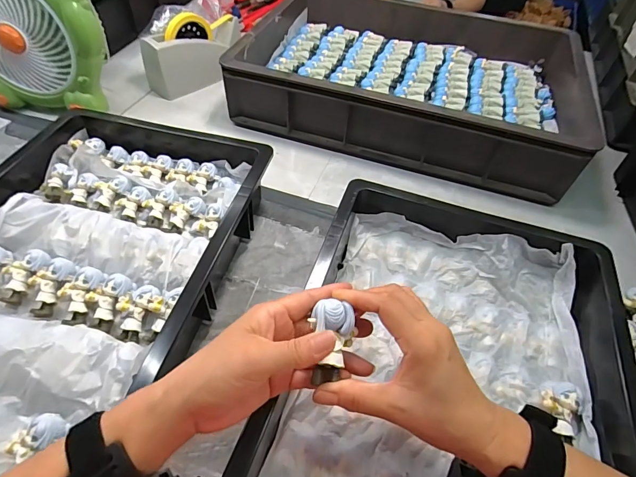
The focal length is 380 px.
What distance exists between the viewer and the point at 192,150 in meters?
0.530

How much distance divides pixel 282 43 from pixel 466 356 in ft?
2.063

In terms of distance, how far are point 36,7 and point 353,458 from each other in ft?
2.225

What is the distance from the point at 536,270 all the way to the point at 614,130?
0.376 meters

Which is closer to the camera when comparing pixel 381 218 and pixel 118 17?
pixel 381 218

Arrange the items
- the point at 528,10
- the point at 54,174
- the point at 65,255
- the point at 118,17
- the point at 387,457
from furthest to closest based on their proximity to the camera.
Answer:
the point at 528,10 > the point at 118,17 > the point at 54,174 > the point at 65,255 > the point at 387,457

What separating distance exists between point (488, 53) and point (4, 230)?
2.702 feet

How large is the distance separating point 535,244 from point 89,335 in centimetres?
46.5

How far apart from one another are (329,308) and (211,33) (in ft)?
2.095

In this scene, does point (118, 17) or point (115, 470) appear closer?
point (115, 470)

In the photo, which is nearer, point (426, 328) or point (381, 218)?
point (426, 328)

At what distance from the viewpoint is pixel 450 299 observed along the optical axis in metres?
0.435

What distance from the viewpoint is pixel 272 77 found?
55.2 cm

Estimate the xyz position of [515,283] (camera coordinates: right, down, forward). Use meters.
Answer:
(0.226, 0.051, 0.439)

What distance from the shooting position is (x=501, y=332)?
0.417 m

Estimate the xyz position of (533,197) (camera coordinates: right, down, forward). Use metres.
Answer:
(0.318, -0.061, 0.558)

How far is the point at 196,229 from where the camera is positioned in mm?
466

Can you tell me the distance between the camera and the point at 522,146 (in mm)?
520

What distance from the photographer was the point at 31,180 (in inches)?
18.69

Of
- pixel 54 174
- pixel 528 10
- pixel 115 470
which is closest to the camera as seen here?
pixel 115 470

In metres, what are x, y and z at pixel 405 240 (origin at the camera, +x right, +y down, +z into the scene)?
(0.111, 0.003, 0.479)

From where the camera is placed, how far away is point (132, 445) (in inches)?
8.88

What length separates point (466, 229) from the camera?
45.8 centimetres
